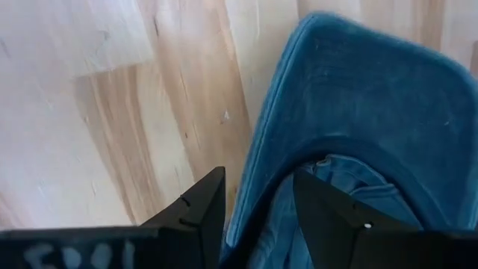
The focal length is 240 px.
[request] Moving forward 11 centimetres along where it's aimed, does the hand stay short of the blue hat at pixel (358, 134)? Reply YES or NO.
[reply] NO
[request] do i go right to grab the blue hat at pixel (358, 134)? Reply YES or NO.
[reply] YES
